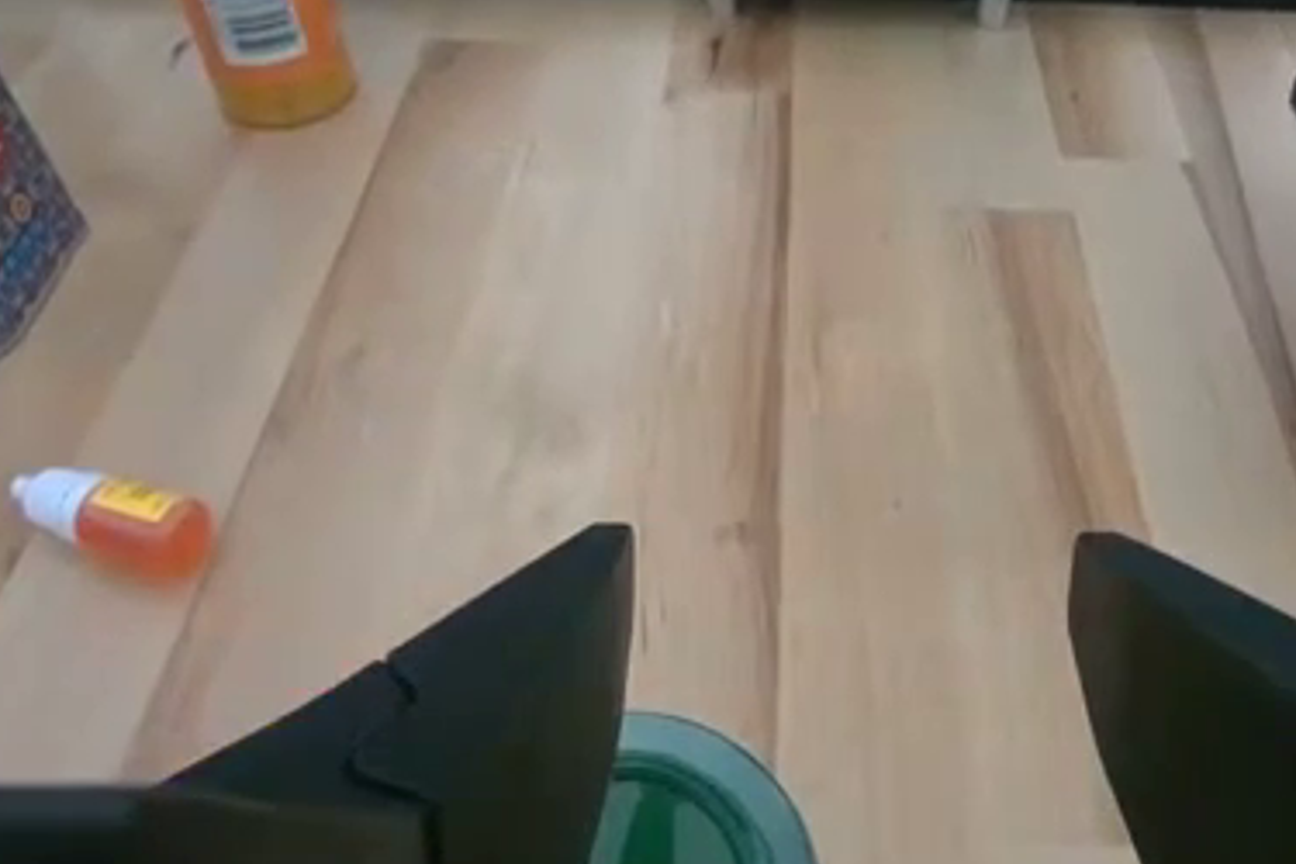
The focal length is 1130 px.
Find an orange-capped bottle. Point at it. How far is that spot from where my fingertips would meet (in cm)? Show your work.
Where the fingertips would meet: at (879, 566), depth ≈ 10.9 cm
Orange-capped bottle: at (143, 527), depth ≈ 25.6 cm
Ahead = object depth − fingertip depth = 25.6 − 10.9 = 14.7 cm
Right of the fingertips ≈ -15.4 cm
Down from the fingertips ≈ 1.6 cm
Distance = √(ahead² + right² + down²) = √(14.7² + (-15.4)² + 1.6²) = 21.3 cm
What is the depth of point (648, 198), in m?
0.363
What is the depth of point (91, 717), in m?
0.243
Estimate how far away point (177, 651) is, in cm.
25.4
